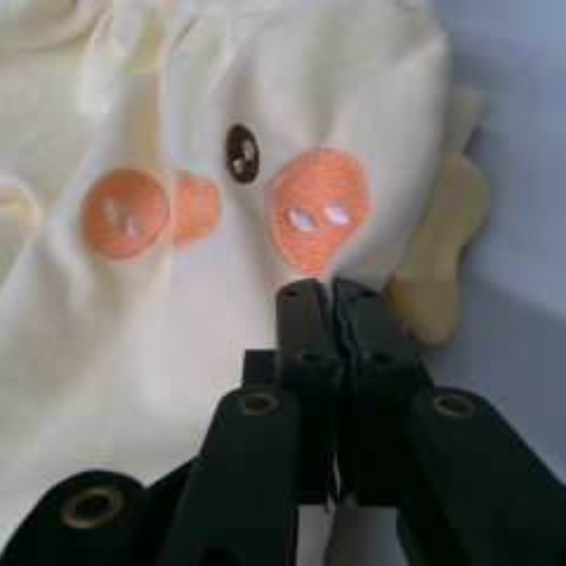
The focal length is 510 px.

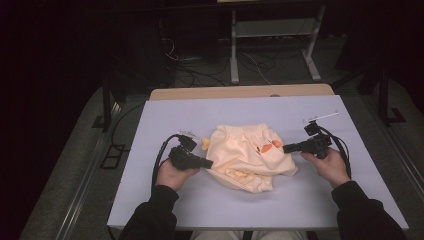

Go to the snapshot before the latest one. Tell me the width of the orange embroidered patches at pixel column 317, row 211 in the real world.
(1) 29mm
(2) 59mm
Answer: 1
